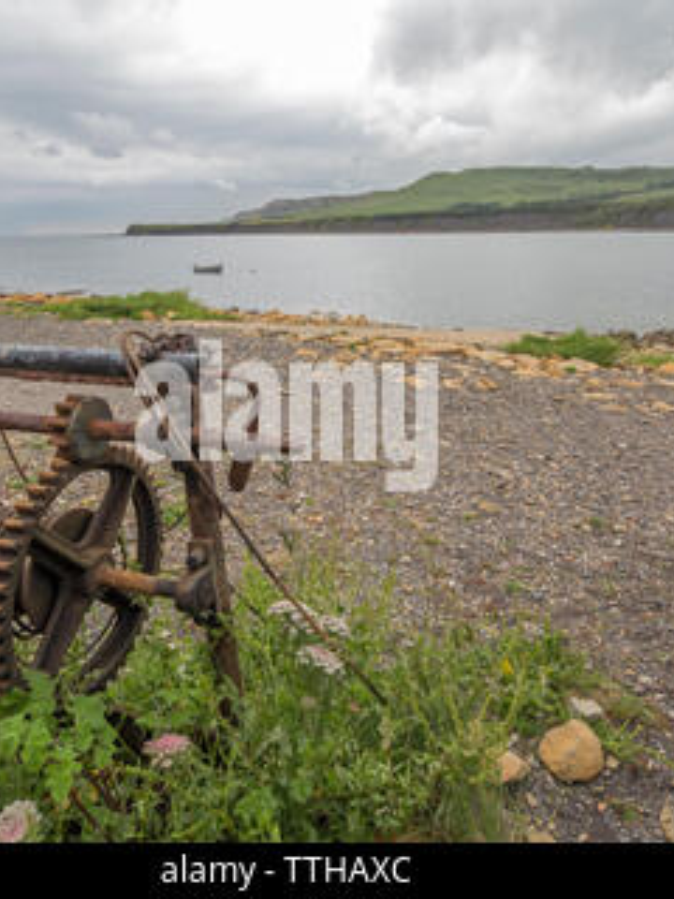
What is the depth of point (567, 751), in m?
3.340
